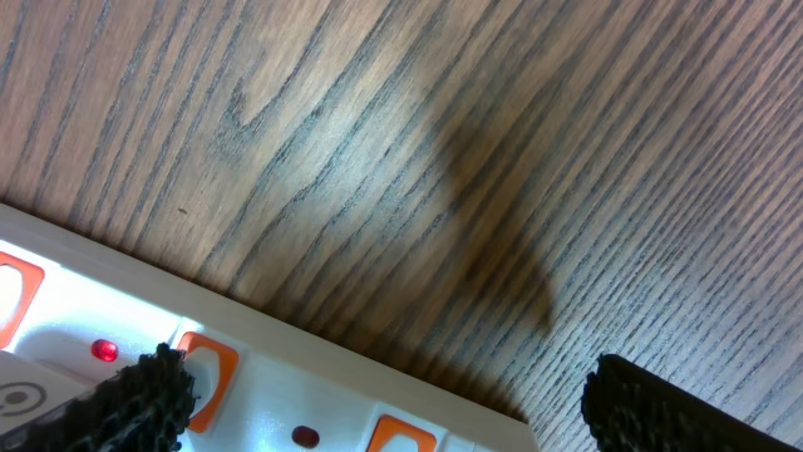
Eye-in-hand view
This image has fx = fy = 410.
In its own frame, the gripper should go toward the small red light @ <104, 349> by 2.9 inches to the left and 0.0 inches up.
